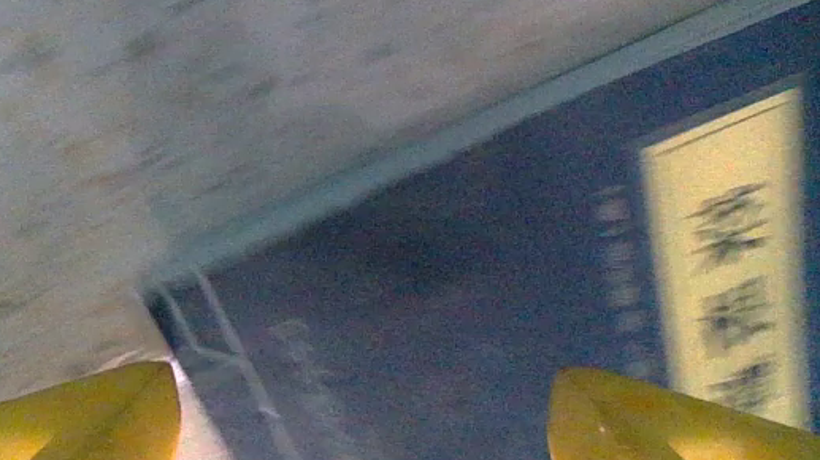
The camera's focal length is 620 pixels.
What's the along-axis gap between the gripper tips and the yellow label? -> Roughly 3.7 cm.
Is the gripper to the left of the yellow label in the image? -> Yep
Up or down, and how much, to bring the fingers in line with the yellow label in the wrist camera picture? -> You need 1.9 cm up.
